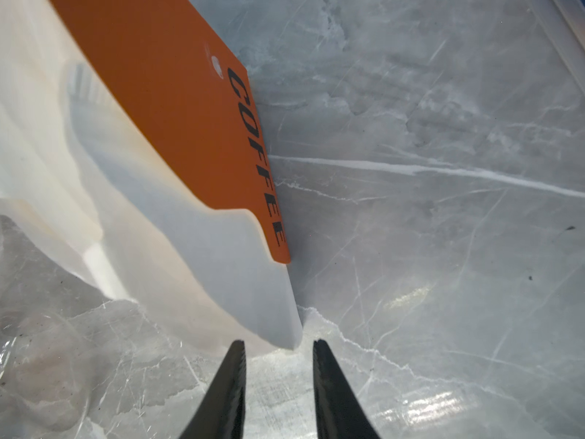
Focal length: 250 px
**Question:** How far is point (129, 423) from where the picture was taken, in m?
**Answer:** Close to 0.19 m.

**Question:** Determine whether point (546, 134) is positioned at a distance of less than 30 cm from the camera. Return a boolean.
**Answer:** True

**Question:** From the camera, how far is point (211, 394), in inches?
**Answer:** Roughly 3 in.

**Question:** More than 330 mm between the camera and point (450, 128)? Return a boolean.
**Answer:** False

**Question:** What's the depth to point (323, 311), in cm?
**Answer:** It's about 16 cm away.

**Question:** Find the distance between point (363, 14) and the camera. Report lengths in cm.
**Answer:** The camera is 15 cm from point (363, 14).

